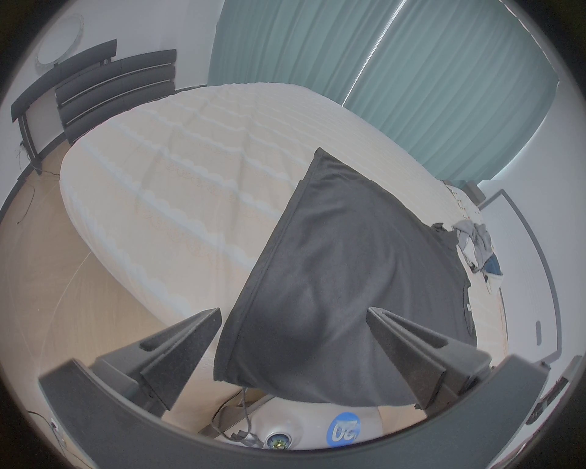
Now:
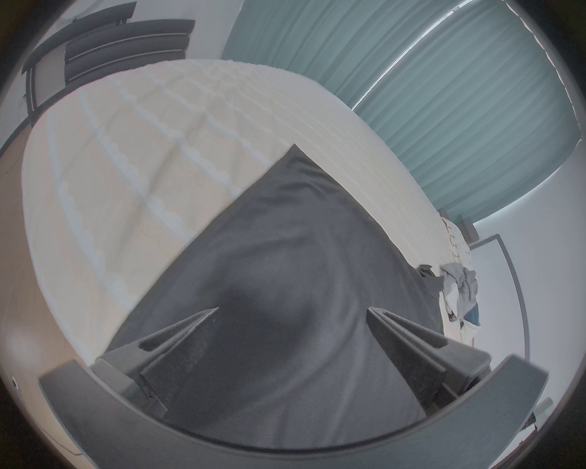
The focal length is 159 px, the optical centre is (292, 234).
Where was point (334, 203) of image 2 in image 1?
[357, 184]
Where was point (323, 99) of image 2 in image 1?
[318, 102]
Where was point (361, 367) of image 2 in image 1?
[408, 296]
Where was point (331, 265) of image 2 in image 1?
[368, 224]
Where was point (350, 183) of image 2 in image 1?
[362, 169]
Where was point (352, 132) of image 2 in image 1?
[350, 127]
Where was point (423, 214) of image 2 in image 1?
[429, 186]
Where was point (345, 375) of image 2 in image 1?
[398, 300]
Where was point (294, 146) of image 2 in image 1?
[319, 148]
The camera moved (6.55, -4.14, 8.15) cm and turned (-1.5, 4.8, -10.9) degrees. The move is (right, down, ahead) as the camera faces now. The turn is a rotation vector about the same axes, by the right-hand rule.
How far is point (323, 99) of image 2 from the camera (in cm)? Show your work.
In image 1: (318, 102)
Lens distortion: too large to triangulate
Depth by eye ≈ 64.5 cm
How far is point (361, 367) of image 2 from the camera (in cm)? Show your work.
In image 1: (408, 296)
Lens distortion: too large to triangulate
Depth by eye ≈ 16.0 cm
